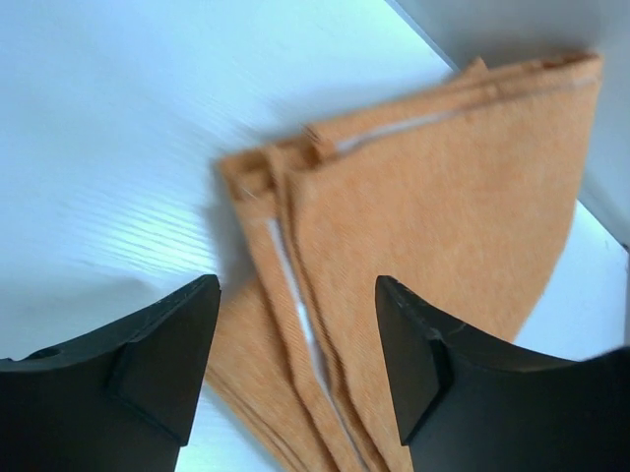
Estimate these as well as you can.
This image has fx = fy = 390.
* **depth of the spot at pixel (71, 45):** 6.7 inches
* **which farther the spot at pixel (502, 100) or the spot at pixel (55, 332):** The spot at pixel (502, 100)
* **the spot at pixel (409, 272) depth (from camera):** 10.9 inches
